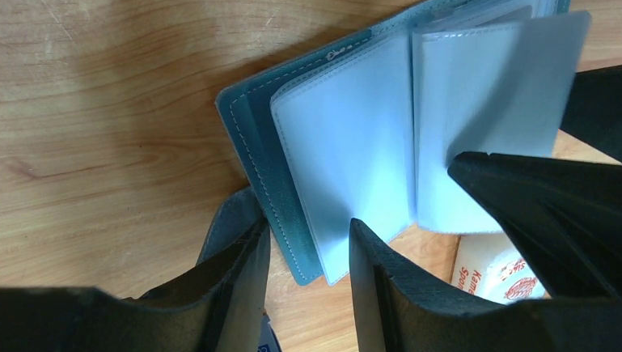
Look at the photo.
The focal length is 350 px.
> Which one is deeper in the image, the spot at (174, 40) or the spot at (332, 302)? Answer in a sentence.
Checking the spot at (332, 302) against the spot at (174, 40), the farther from the camera turns out to be the spot at (332, 302).
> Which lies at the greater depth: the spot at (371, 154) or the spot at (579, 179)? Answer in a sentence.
Between the spot at (371, 154) and the spot at (579, 179), the greater distance from the camera belongs to the spot at (371, 154).
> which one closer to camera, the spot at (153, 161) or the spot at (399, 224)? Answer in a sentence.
The spot at (153, 161) and the spot at (399, 224) differ in depth, and the closer of them is the spot at (153, 161).
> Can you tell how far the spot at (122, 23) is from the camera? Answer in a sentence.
The depth of the spot at (122, 23) is 96 mm.
